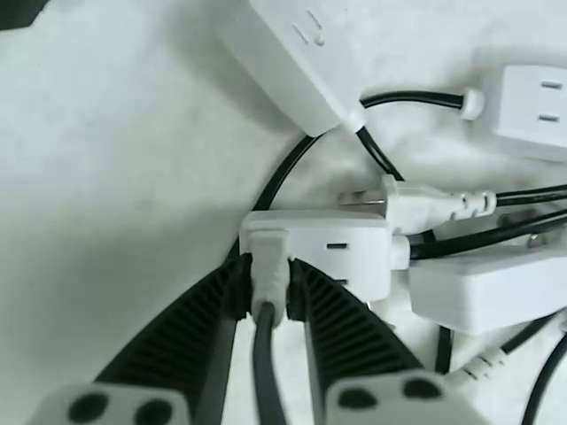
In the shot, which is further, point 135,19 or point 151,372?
point 135,19

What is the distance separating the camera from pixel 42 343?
13.3 centimetres

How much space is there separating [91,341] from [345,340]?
0.294ft

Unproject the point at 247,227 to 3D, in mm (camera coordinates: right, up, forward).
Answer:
(-10, -7, 128)

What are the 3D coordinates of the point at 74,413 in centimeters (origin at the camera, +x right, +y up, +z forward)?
(-3.5, -3.5, 6.9)

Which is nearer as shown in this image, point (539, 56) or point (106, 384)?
point (106, 384)

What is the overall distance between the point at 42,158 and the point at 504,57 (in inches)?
6.33

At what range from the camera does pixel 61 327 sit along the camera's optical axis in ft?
0.437

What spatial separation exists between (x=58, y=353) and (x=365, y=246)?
0.350 ft

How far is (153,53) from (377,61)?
2.99 inches

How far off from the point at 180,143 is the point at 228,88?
2.4 centimetres

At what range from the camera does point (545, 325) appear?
0.483 ft

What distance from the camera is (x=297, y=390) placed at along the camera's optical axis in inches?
5.63

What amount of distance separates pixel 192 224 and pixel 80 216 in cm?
3.6

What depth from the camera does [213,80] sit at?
0.442ft

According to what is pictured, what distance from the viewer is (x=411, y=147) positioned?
14.2 cm

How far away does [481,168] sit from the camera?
0.474 feet

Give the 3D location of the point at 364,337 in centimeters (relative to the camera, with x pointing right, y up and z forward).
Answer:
(2.0, -3.0, 9.2)

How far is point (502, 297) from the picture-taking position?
113 mm

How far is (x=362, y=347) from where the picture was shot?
0.089m

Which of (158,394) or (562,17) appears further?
(562,17)
